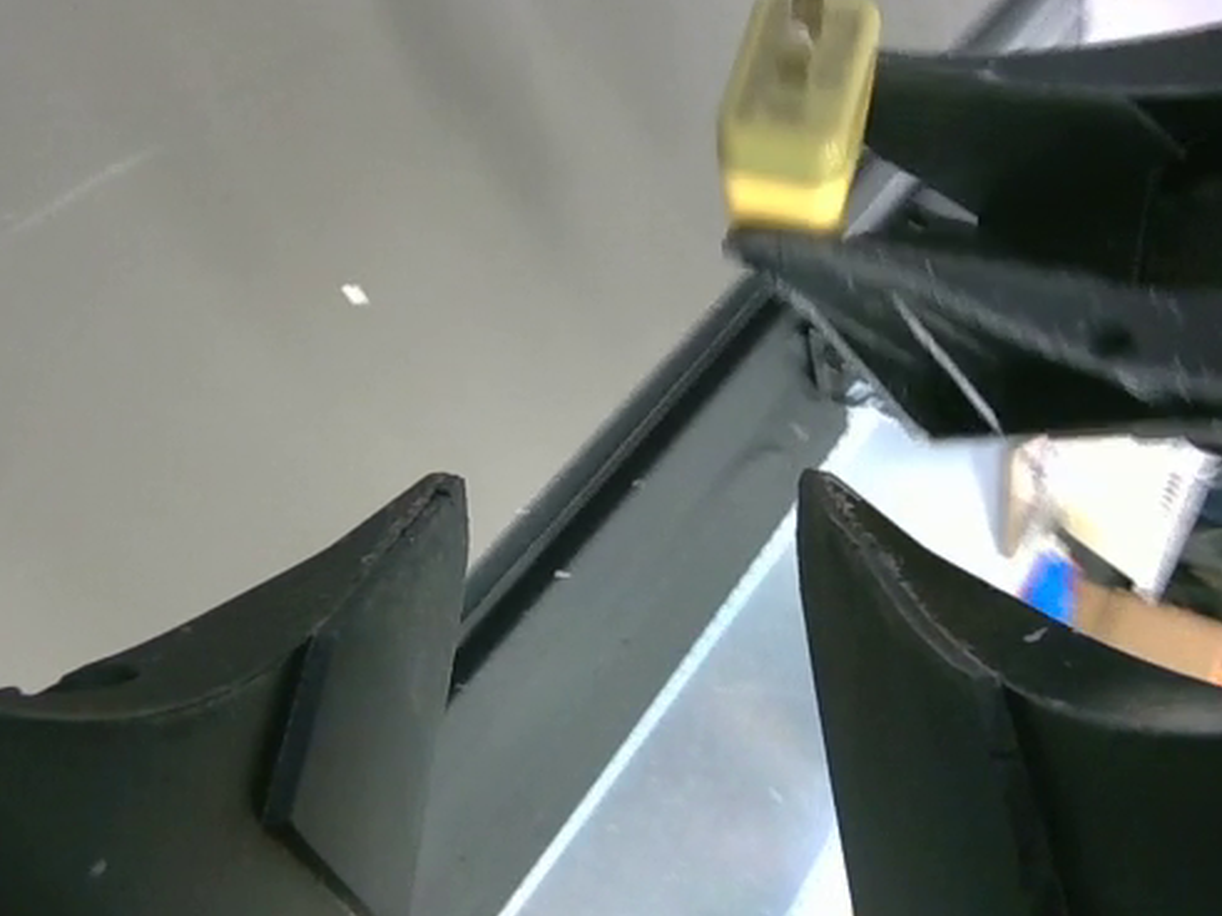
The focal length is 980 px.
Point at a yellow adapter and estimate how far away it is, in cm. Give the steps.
Position in the image: (795, 105)
Edges: (724, 92), (863, 117)
Apparent span = √((863 − 724)² + (117 − 92)²) = 141 px
Real span ≈ 2.8 cm
Depth = focal length × real span ÷ apparent span = 980 × 2.8 ÷ 141 = 19.5 cm
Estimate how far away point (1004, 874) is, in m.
0.065
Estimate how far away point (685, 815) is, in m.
0.527
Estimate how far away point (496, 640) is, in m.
0.371
